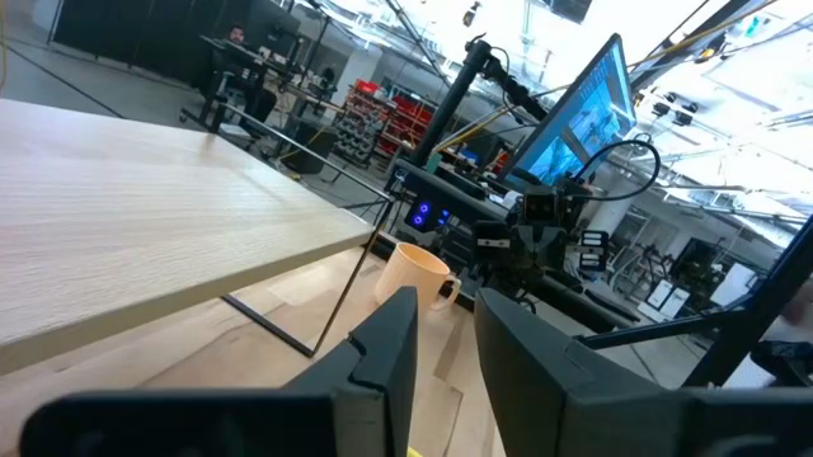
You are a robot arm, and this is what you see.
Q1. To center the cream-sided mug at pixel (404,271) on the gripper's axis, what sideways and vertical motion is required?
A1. left 0.7 inches, down 6.4 inches

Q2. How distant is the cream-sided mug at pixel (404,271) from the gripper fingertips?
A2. 15.8 inches

